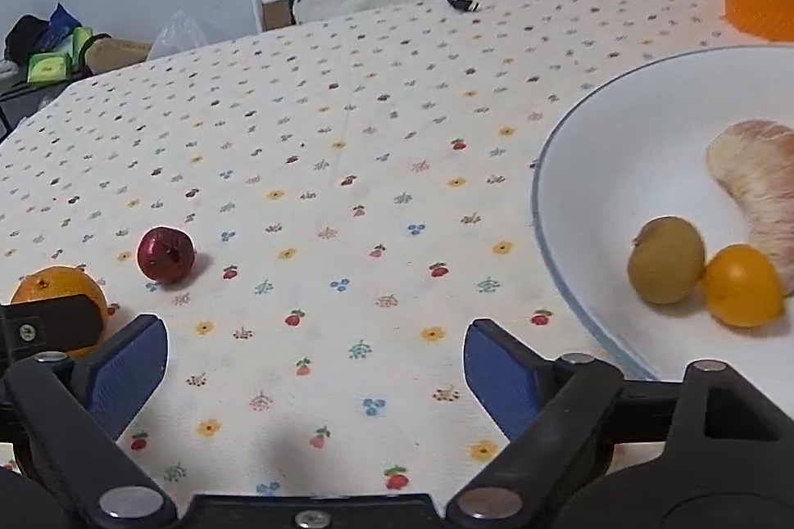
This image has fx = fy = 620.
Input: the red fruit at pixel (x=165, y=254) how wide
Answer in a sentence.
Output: The true width of the red fruit at pixel (x=165, y=254) is 0.025 meters.
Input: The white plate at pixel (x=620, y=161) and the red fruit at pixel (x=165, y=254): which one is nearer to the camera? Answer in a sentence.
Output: Comparing the white plate at pixel (x=620, y=161) and the red fruit at pixel (x=165, y=254), the smaller distance from the camera belongs to the white plate.
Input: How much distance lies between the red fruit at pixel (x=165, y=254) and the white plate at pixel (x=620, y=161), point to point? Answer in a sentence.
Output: The vector from the red fruit at pixel (x=165, y=254) to the white plate at pixel (x=620, y=161) has a length of 0.186 meters.
